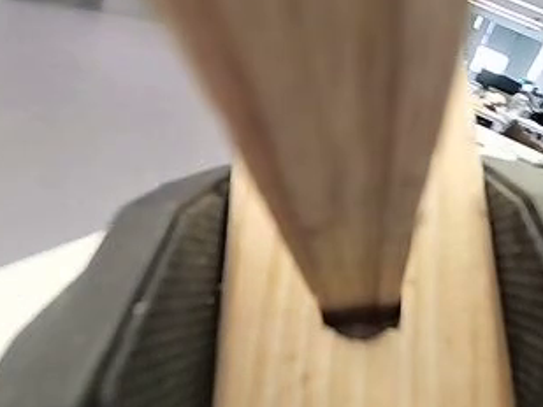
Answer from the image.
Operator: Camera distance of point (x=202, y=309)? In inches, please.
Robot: 3.0 in.
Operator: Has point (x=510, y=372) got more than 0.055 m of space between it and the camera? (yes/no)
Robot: Yes.
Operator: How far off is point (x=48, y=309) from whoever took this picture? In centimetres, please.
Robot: 6.5 cm.
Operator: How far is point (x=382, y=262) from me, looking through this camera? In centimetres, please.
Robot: 6.3 cm.
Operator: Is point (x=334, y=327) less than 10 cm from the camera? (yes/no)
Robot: Yes.
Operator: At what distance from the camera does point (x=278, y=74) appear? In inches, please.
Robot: 1.8 in.
